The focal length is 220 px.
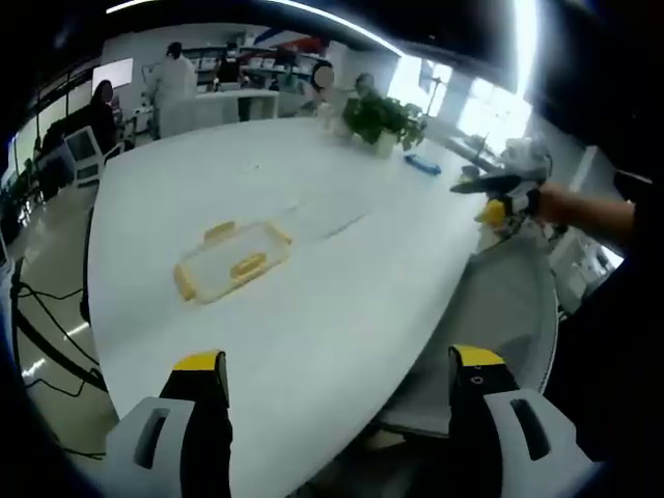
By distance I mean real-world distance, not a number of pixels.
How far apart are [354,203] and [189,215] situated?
0.383 meters

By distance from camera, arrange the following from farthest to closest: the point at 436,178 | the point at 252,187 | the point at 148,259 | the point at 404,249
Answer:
1. the point at 436,178
2. the point at 252,187
3. the point at 404,249
4. the point at 148,259

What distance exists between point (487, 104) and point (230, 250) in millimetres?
4759

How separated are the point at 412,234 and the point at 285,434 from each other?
0.462m

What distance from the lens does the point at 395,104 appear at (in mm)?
765

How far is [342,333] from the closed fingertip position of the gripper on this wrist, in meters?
0.172

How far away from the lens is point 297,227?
1.377 ft

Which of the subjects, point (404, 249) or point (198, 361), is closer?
point (198, 361)

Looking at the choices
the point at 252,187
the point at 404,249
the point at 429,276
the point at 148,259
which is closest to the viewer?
the point at 148,259

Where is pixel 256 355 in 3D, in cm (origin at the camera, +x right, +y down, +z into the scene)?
(-10.0, 12.9, 23.4)

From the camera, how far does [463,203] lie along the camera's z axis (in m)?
0.753

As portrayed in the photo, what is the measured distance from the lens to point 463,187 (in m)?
0.346

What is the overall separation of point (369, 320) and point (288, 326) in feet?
0.382

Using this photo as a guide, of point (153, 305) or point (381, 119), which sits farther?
point (381, 119)

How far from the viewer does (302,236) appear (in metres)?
0.406

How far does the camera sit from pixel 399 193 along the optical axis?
0.645 meters

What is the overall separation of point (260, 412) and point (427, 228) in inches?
20.76

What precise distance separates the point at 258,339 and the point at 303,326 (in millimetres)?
63

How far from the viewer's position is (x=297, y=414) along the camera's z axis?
19.3cm

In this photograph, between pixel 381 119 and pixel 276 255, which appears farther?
pixel 381 119

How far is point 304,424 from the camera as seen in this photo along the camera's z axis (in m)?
0.186

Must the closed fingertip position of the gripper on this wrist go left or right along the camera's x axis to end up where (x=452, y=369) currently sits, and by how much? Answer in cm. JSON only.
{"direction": "right", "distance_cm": 5.8}

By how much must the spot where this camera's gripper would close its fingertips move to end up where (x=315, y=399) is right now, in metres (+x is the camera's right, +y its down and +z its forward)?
(-0.023, 0.123, 0.087)

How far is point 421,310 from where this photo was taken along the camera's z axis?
0.340 m

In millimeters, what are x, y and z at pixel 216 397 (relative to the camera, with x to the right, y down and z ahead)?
(-47, 57, 61)

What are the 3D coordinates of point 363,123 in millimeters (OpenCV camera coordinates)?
(106, -528, 816)

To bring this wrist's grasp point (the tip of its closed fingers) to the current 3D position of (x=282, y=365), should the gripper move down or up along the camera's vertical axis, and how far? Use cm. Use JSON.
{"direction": "down", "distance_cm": 8.9}
